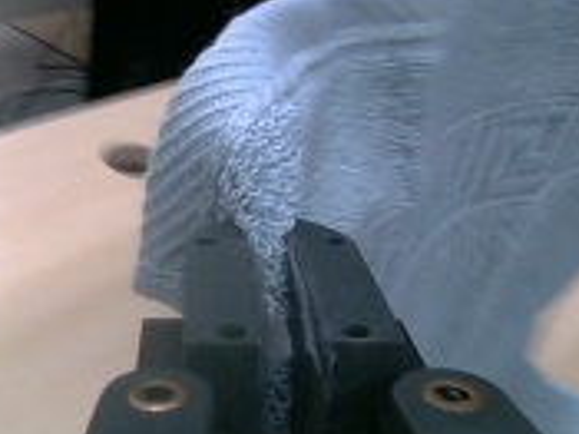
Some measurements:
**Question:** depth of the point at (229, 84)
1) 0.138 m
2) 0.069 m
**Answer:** 1)

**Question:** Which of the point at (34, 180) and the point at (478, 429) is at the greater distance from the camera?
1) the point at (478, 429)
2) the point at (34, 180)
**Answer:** 2)

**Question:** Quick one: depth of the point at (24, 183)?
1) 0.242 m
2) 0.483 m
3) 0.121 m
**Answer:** 2)

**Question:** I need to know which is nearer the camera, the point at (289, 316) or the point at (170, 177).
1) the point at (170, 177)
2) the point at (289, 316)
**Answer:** 2)

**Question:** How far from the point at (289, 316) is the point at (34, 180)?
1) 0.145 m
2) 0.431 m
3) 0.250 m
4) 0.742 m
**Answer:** 2)

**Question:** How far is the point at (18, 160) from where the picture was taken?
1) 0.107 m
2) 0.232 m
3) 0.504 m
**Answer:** 3)

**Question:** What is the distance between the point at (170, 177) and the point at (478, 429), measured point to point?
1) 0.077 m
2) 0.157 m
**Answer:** 1)

